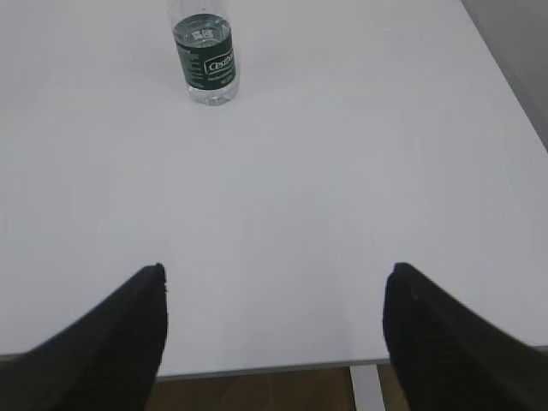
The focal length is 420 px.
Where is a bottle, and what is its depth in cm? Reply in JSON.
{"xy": [205, 52], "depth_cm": 41.8}
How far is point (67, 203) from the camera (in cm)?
40.8
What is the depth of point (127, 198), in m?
0.408
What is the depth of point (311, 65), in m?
0.508
